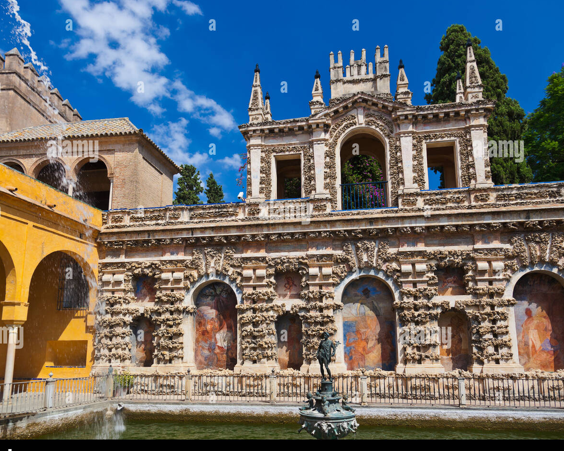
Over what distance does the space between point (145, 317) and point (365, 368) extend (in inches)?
415

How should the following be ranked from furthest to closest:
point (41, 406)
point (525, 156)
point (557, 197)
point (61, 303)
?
point (525, 156), point (61, 303), point (557, 197), point (41, 406)

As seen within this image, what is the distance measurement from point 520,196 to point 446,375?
8.27 meters

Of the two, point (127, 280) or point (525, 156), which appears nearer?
point (127, 280)

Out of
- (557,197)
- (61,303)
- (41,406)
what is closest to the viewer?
(41,406)

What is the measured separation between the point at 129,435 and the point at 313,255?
1012cm

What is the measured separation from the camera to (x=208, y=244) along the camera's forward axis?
69.1ft

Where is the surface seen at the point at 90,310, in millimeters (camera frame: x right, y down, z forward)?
(-9348, 4131, 21572)

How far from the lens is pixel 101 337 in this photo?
2104cm

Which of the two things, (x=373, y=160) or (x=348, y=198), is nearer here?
(x=348, y=198)

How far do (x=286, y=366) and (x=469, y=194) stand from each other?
36.6 ft

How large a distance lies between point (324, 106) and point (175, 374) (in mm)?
14376

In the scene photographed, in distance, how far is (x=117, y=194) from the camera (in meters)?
24.3

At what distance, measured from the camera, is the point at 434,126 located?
69.3 ft

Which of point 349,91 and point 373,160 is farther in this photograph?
point 373,160

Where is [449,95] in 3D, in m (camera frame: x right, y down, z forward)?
(11.97, -9.28, 31.87)

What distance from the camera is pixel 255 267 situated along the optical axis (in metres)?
20.3

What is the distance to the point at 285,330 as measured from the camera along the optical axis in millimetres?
20017

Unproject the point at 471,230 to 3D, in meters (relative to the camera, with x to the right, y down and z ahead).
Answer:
(8.05, 0.22, 18.83)

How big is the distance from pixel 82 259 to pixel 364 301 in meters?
13.4

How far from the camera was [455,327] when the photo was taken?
18716 mm

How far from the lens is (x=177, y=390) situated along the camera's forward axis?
1687 centimetres

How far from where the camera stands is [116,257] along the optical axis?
22.0m
